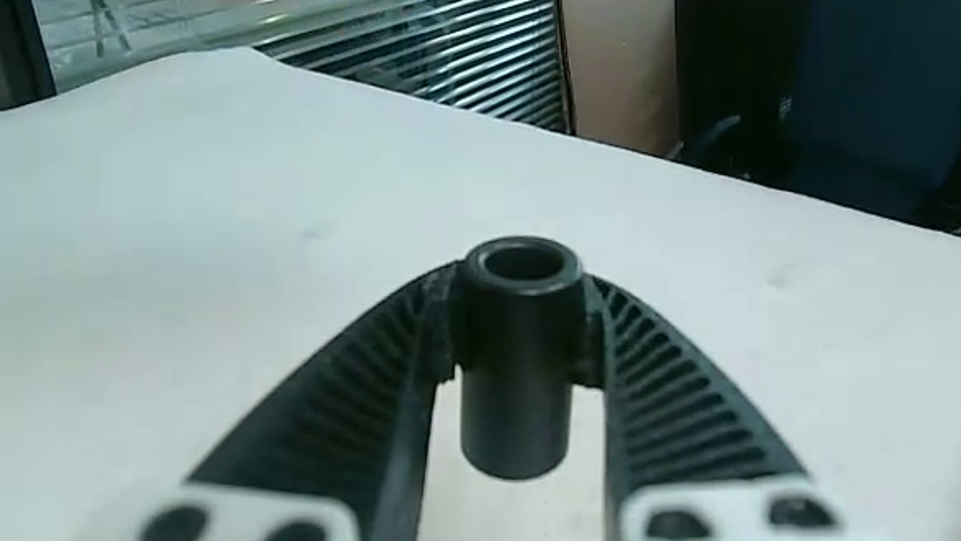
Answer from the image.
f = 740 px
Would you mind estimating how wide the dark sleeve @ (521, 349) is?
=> 2.1 centimetres
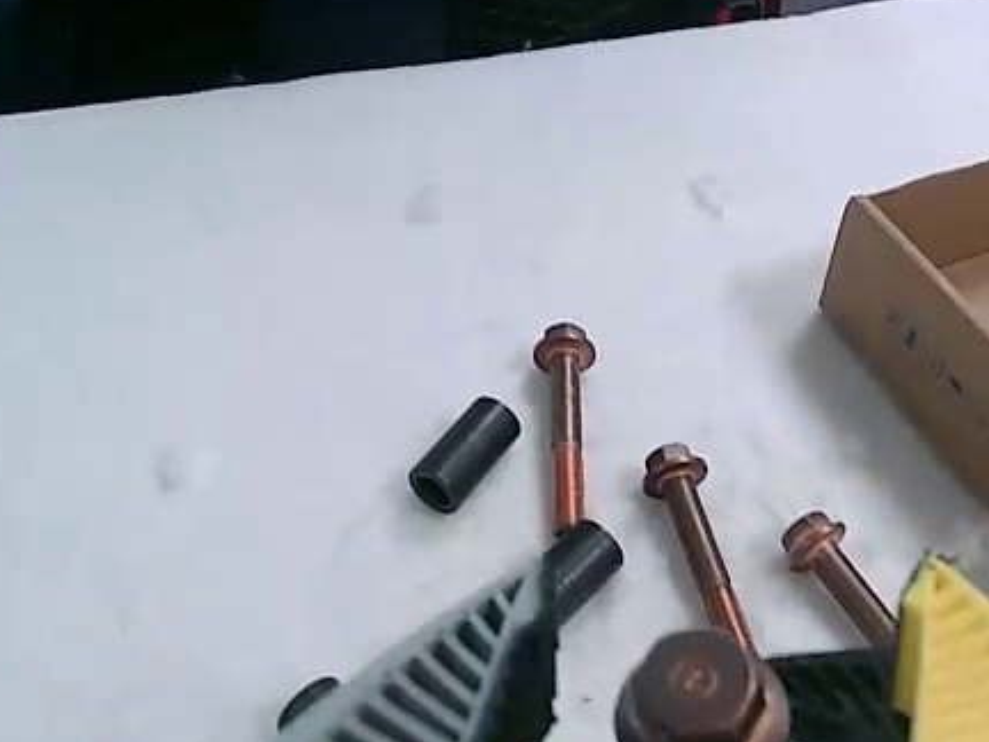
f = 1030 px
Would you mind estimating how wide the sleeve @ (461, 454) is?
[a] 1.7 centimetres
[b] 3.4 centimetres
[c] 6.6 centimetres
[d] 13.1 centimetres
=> a
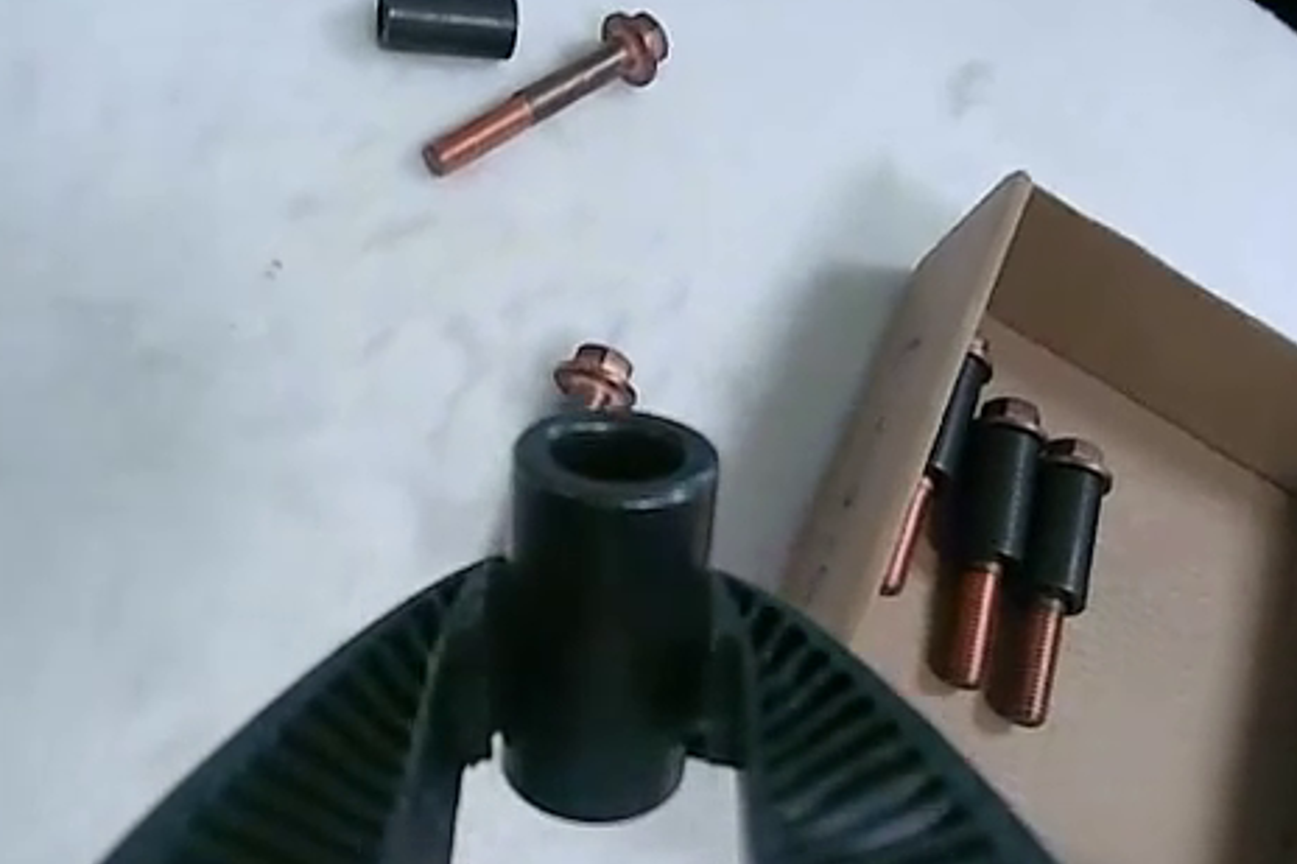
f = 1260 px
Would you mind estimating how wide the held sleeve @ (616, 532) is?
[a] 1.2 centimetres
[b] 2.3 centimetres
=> b
